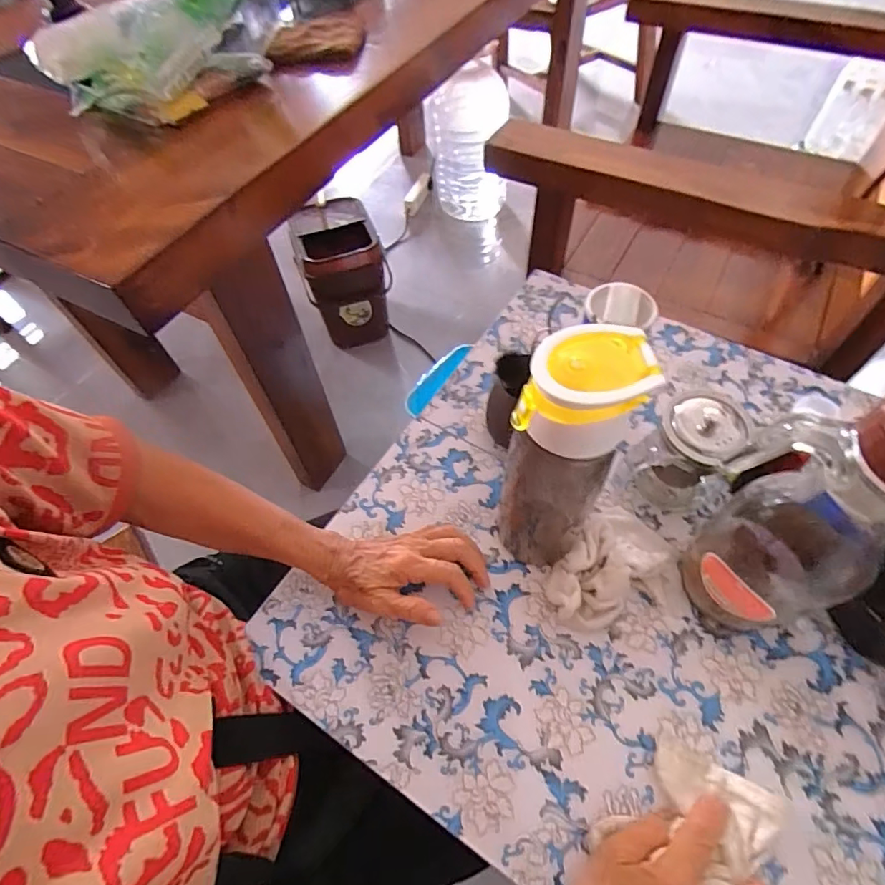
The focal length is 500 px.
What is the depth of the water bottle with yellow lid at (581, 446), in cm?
39.7
